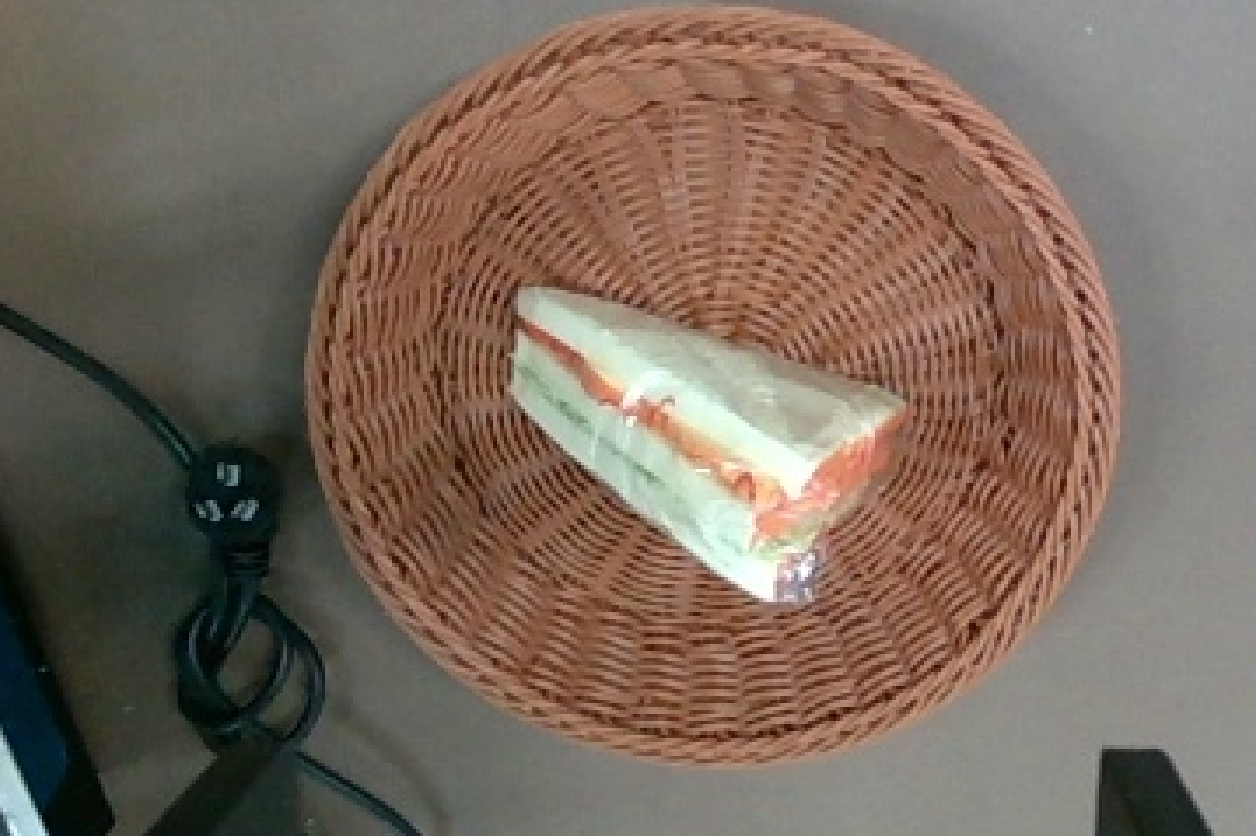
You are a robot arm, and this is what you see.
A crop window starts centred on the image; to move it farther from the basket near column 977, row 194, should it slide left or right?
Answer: left
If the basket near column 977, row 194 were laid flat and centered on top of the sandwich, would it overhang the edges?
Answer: yes
